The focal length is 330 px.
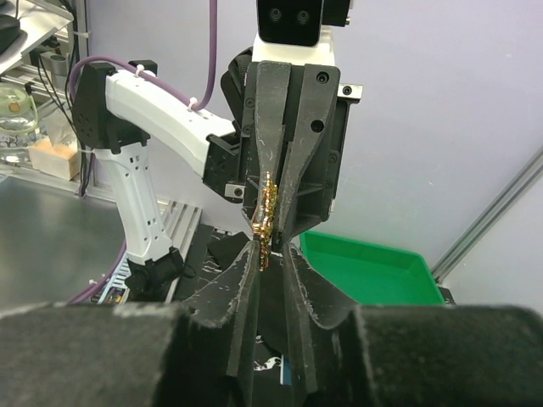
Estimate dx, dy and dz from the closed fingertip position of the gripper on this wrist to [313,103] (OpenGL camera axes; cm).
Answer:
(2.5, 8.2, -5.1)

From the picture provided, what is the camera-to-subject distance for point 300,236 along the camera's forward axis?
865 millimetres

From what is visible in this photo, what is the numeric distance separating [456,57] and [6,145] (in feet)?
3.442

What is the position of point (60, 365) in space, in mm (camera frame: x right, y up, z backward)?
(-20, -15, -31)

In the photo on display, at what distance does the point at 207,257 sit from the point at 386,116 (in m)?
0.520

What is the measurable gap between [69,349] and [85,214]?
2.825 feet

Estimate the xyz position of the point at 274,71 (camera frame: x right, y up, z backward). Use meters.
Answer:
(0.000, 0.086, -0.209)

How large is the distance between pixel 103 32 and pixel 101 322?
0.772 m

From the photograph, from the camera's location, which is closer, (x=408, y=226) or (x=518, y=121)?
(x=518, y=121)

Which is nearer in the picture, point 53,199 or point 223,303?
point 223,303

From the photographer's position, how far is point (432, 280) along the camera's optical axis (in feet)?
2.874

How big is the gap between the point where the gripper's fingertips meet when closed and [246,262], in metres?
0.034

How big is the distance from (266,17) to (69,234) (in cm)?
70.2

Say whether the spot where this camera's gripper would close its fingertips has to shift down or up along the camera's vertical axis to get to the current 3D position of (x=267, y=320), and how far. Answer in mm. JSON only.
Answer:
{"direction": "down", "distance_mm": 219}

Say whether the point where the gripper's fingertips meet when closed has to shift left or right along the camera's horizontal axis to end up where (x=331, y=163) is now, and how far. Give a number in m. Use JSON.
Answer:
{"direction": "right", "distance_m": 0.040}

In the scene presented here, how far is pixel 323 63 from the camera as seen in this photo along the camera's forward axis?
8.72 inches

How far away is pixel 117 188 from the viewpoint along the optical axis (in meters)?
0.505

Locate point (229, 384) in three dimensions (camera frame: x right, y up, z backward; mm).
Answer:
(-9, -35, -65)

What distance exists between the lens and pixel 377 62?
65.8 centimetres

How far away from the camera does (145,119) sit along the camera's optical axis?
399mm

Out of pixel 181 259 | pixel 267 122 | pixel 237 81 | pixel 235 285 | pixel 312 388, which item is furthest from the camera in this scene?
pixel 181 259

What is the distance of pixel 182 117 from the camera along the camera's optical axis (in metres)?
0.375

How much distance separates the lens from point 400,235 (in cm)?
92.6

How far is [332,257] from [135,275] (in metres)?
0.528

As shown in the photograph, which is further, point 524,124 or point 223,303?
point 524,124

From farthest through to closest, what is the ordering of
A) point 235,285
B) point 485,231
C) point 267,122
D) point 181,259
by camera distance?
point 485,231
point 181,259
point 267,122
point 235,285

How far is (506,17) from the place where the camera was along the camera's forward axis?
599 millimetres
